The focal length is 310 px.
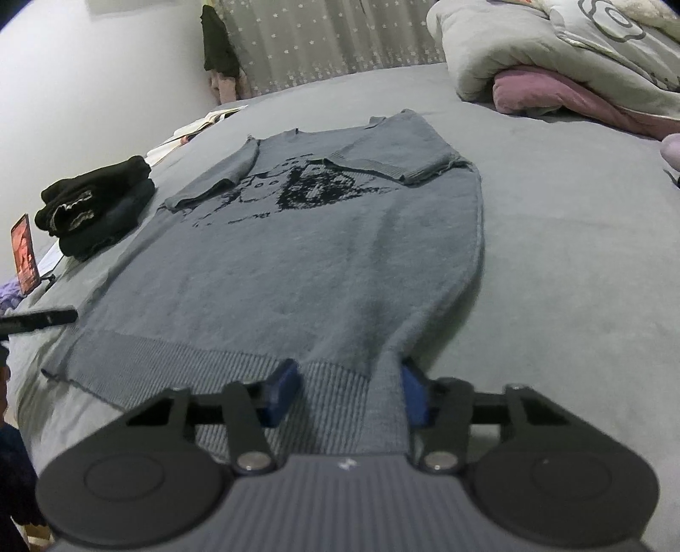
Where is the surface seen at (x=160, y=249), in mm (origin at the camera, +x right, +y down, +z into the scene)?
(-227, -53, 335)

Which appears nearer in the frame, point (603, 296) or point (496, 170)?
point (603, 296)

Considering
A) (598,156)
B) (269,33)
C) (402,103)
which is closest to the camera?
(598,156)

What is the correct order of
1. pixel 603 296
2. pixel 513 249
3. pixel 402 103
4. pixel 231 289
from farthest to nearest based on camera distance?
1. pixel 402 103
2. pixel 231 289
3. pixel 513 249
4. pixel 603 296

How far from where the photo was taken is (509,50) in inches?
13.85

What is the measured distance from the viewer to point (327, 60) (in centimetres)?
199.6

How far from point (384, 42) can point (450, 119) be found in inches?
82.13

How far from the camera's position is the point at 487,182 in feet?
0.87

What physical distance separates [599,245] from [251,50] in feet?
9.58

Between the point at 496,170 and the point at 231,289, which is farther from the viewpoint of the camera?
the point at 496,170

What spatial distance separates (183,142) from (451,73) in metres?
1.05

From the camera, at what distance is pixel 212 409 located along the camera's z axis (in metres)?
0.08

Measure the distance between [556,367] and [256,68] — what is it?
2944 mm

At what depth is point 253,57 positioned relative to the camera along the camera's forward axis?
2.07 meters

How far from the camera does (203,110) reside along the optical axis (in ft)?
6.96

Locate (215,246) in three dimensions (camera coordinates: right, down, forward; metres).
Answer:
(-0.131, -0.046, 0.296)

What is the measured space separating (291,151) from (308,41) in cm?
228.1

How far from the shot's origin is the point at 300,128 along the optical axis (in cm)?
59.8

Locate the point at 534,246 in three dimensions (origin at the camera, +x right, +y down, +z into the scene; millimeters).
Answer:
(130, -32, 192)

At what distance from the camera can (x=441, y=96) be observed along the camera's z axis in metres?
0.58

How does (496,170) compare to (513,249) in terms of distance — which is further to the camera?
(496,170)

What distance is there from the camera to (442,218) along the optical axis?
235 millimetres

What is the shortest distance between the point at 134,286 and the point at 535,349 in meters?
0.36
